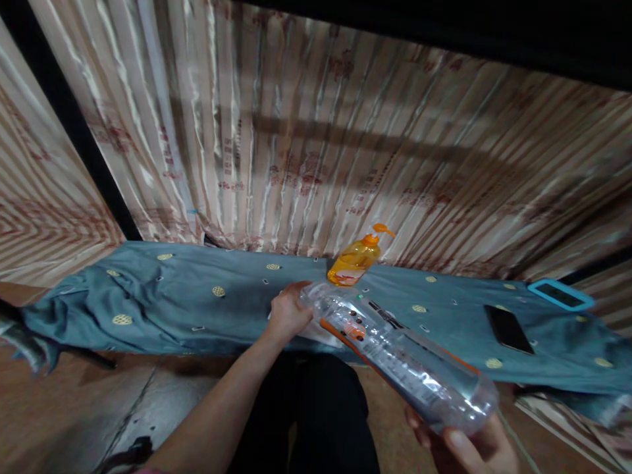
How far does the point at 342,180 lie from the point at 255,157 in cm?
36.2

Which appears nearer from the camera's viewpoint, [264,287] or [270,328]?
[270,328]

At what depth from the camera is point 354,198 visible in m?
0.92

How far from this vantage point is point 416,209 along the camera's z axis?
95.5cm

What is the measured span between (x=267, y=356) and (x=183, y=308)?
292 millimetres

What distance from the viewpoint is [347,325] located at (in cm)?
25.7

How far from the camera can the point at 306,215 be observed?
0.96 metres

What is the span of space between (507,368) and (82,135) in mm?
1152

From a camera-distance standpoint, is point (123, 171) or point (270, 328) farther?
point (123, 171)

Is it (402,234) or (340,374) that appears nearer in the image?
(340,374)

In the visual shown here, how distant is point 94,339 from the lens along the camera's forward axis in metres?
0.37

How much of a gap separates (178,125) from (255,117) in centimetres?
26.7

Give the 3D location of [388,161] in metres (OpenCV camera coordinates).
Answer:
(0.265, -0.372, 0.822)

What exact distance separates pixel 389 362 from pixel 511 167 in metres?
1.16

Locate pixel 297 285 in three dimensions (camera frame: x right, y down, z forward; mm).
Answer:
(-35, 117, 372)

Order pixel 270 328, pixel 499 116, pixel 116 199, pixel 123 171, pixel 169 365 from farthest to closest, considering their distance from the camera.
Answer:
pixel 123 171 > pixel 499 116 > pixel 169 365 > pixel 116 199 > pixel 270 328

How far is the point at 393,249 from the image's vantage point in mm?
1070

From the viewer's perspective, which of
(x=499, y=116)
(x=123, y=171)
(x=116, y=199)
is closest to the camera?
(x=116, y=199)

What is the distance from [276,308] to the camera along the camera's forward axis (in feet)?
1.10

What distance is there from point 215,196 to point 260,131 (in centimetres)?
38.8

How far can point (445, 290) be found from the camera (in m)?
0.73

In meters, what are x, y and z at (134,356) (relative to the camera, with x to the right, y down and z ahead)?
(-0.638, 0.558, 0.675)

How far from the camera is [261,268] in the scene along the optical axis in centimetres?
61.6
